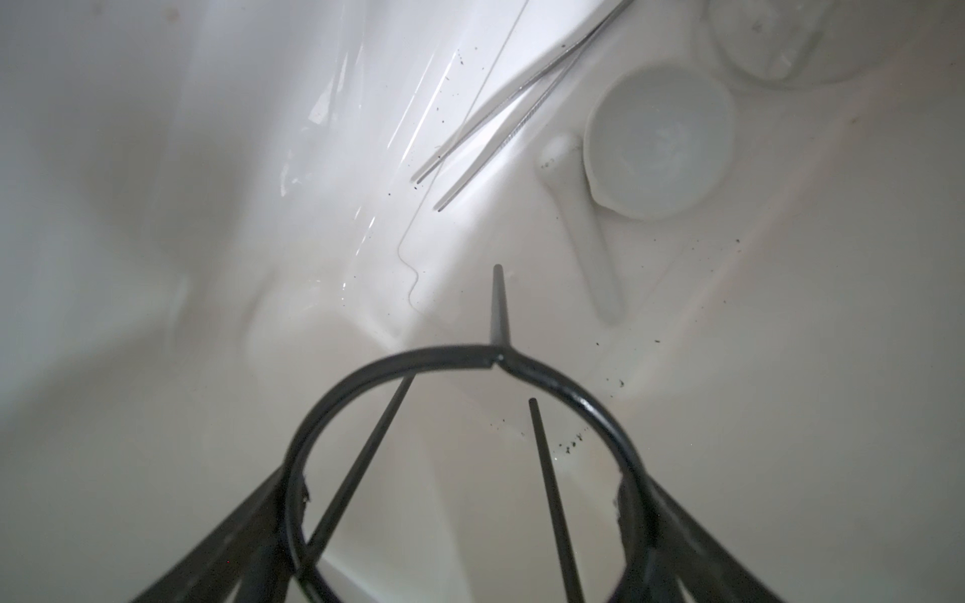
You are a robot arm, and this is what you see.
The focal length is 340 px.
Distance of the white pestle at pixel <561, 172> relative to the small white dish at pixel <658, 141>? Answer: 0.044 metres
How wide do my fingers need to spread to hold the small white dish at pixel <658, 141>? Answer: 0.064 metres
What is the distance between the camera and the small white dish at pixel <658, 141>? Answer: 0.154 metres
